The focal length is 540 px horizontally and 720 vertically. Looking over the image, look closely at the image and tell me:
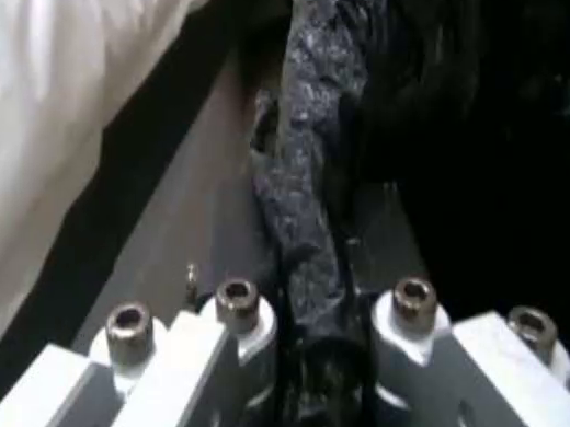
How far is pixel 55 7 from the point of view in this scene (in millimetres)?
470

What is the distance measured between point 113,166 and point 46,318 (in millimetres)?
162

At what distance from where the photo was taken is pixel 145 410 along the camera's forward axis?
0.254 ft

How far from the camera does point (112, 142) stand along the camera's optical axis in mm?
612

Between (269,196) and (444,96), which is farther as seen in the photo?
(444,96)

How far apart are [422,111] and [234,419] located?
0.315 ft

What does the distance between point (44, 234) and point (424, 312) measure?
44.6 cm

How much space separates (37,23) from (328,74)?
0.406 m

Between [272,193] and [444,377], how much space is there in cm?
4.6

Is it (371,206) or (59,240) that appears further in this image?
(59,240)

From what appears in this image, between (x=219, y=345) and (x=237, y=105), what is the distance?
1.031 m

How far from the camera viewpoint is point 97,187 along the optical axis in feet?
1.914

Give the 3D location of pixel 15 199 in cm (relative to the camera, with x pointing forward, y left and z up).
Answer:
(42.0, 21.7, 0.8)

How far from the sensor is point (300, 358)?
0.101 m

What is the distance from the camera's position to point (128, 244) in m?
0.646

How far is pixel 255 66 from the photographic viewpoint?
1.392 meters

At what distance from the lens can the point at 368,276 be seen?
11.2 centimetres

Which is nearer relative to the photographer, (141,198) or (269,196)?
(269,196)

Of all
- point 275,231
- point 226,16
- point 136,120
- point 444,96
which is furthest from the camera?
point 226,16

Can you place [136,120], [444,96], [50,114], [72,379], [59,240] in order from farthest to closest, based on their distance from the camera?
[136,120], [59,240], [50,114], [444,96], [72,379]

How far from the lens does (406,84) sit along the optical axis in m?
0.152

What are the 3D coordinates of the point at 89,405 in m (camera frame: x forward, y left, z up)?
(0.086, 0.032, -0.023)

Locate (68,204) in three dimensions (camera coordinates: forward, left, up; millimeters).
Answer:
(510, 210, 7)
